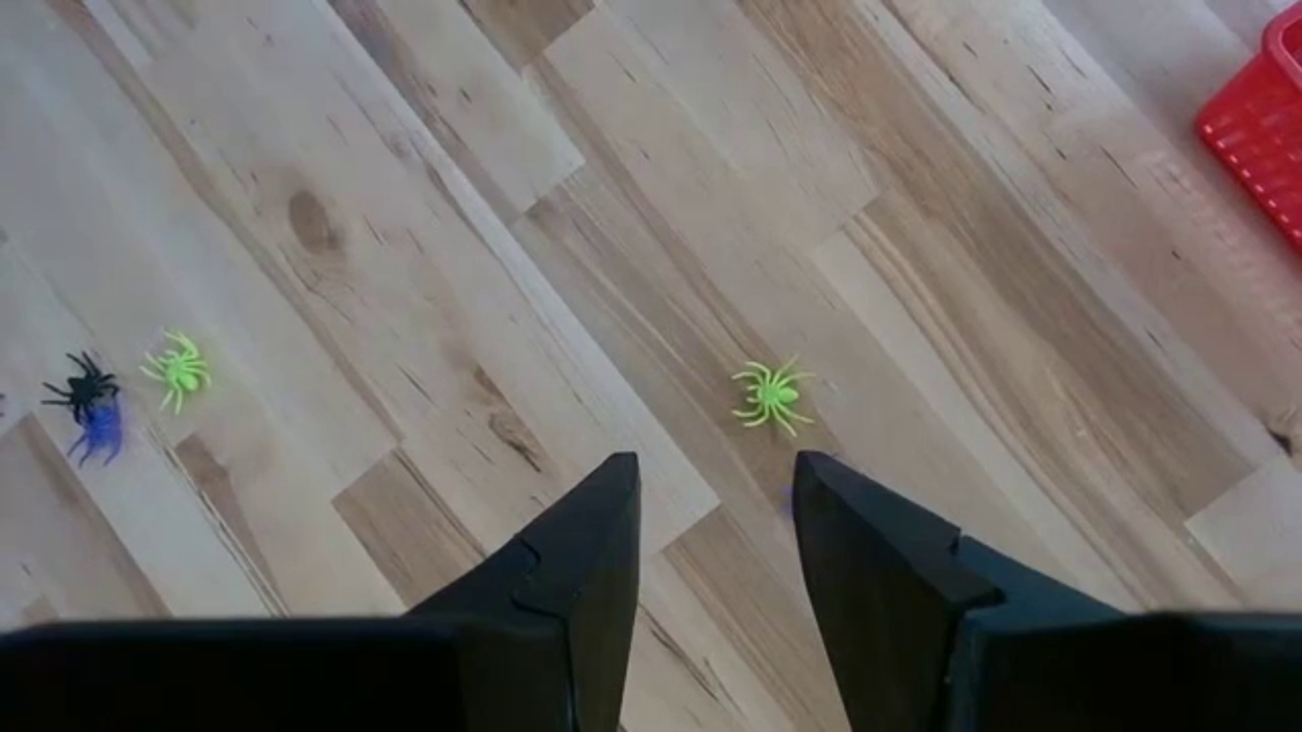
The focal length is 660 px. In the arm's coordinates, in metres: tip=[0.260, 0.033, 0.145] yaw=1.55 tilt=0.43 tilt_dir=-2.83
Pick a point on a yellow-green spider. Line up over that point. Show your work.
Yellow-green spider: pixel (774, 393)
Spot straight below the gripper: (747, 431)
Gap right in the image ≈ 0.012 m
Gap up in the image ≈ 0.015 m
Image right, in the arm's axes = (cos(yaw), sin(yaw)) = (cos(1.55), sin(1.55)) = (0.021, 1.000)
Image up, in the arm's axes = (-sin(yaw), cos(yaw)) = (-1.000, 0.021)
Move = gap right * image right + gap up * image up = 0.012 * (0.021, 1.000) + 0.015 * (-1.000, 0.021) = (-0.015, 0.012) m
Target = tip + move = (0.260, 0.033) + (-0.015, 0.012) = (0.245, 0.045) m
Distance to move = sqrt((-0.015)^2 + 0.012^2) = 0.019 m
Lined up already (within 0.02 m)? 0.019 < 0.02, so yes
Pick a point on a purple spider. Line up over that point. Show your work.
Purple spider: pixel (100, 430)
Spot straight below the gripper: (747, 431)
Gap right in the image ≈ -0.287 m
Gap up in the image ≈ -0.003 m
Image right, in the arm's axes = (cos(yaw), sin(yaw)) = (cos(1.55), sin(1.55)) = (0.021, 1.000)
Image up, in the arm's axes = (-sin(yaw), cos(yaw)) = (-1.000, 0.021)
Move = gap right * image right + gap up * image up = -0.287 * (0.021, 1.000) + (-0.003) * (-1.000, 0.021) = (-0.003, -0.287) m
Target = tip + move = (0.260, 0.033) + (-0.003, -0.287) = (0.257, -0.254) m
Distance to move = sqrt((-0.003)^2 + (-0.287)^2) = 0.287 m
Lined up already (within 0.02 m)? 0.287 >= 0.02, so no
